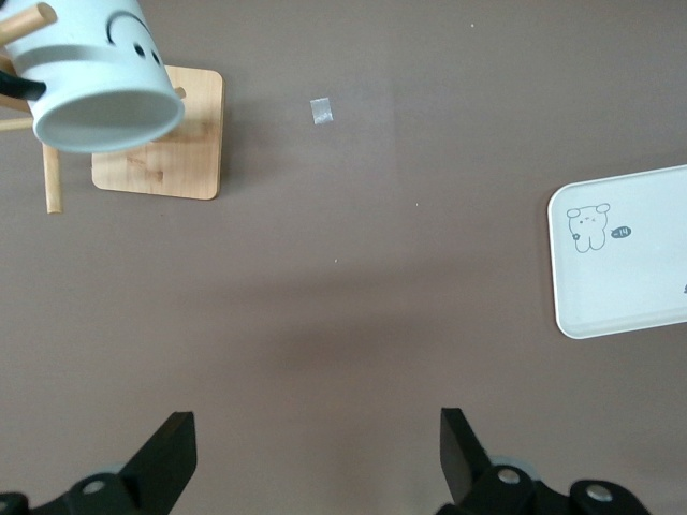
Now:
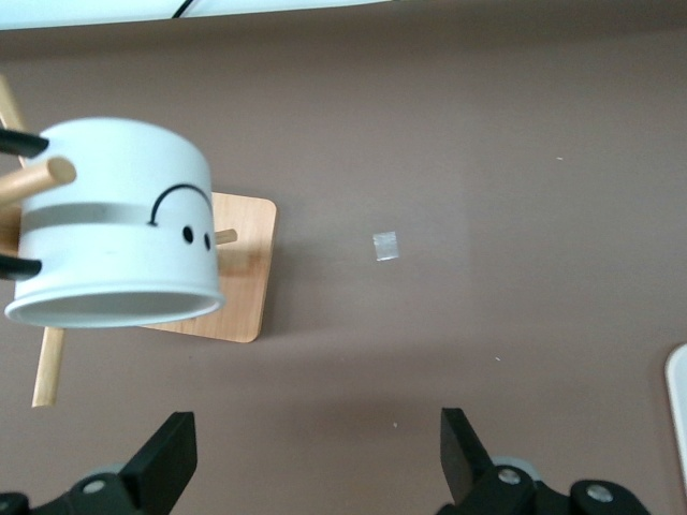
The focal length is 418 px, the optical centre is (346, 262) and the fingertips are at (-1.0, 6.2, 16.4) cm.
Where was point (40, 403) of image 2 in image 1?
[53, 210]
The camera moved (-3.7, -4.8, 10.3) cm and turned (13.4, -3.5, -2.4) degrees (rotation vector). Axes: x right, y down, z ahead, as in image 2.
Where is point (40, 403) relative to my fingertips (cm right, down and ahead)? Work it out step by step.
Match in image 1: (53, 210)
Lens distortion: small
With the camera's turn undone = (53, 210) rotated by (-13.4, 3.5, 2.4) degrees = (91, 297)
Disparity in y = 297 - 403 = -106 px
Pixels from centre = 297 - 262 = 35 px
Depth = (focal length * move down - pixels from centre * move ahead) / disparity = (418 * (-4.8) - 35 * 10.3) / (-106) = (-2006.4 - 360.5) / (-106) = -2366.9 / (-106) = 22.3 cm
Right of the camera ~ -16.6 cm
Down from the camera ~ 7.7 cm
From the fingertips = (right, down, depth) - fingertips = (-16.6, 7.7, 22.3) - (-1.0, 6.2, 16.4) = (-15.6, 1.5, 5.9) cm
Is that point where the fingertips would close? no
